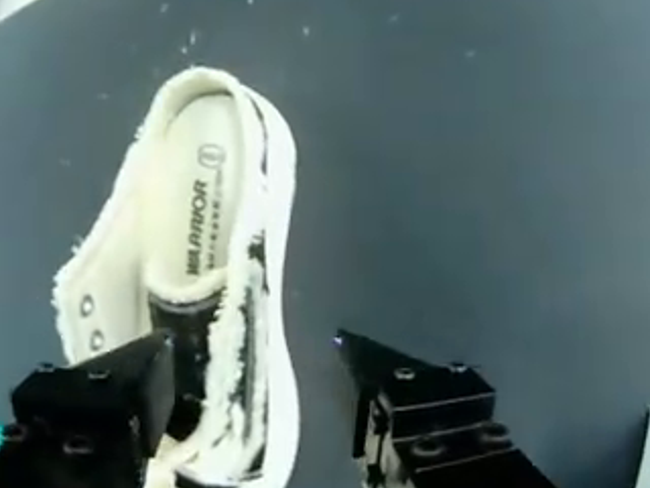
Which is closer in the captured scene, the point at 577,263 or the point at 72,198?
the point at 577,263

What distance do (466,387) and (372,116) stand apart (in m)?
0.169

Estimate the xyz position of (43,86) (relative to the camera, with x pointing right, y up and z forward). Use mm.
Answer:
(-217, 119, 266)

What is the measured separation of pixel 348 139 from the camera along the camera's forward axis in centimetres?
22.8

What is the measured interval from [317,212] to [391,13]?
0.122m

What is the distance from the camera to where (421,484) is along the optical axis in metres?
0.067

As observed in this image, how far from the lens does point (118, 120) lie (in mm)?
253

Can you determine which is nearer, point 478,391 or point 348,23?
point 478,391

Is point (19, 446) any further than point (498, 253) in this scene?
No

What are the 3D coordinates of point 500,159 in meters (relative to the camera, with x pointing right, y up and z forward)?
(0.095, 0.042, 0.214)

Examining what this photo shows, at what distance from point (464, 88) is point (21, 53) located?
34.6 centimetres

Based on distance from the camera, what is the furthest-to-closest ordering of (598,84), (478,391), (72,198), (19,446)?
(72,198)
(598,84)
(478,391)
(19,446)

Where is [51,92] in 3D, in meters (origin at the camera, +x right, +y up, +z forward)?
(-0.206, 0.112, 0.264)

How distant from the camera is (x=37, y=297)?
272mm

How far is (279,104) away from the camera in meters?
0.233

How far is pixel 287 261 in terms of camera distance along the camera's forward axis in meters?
0.237

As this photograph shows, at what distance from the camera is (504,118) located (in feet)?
0.699

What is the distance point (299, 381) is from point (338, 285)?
0.197 feet

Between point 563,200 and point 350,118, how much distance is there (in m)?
0.128

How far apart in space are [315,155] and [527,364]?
16.8 centimetres

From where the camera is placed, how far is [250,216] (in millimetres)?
174

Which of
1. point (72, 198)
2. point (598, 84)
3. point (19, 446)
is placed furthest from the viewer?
point (72, 198)

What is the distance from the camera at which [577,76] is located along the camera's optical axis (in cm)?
20.3
